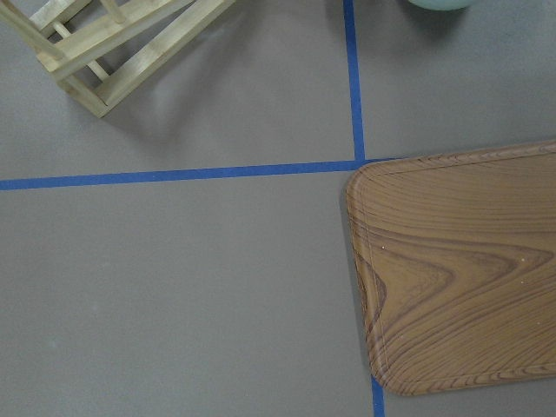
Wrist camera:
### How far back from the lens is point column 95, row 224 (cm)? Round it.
Its depth is about 40 cm.

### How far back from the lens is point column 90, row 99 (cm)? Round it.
Its depth is about 36 cm.

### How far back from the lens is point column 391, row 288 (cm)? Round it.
Its depth is about 37 cm.

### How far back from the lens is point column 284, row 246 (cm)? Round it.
Its depth is about 39 cm.

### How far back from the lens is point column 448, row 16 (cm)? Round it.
Its depth is about 41 cm.

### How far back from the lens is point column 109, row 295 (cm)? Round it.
Its depth is about 39 cm.

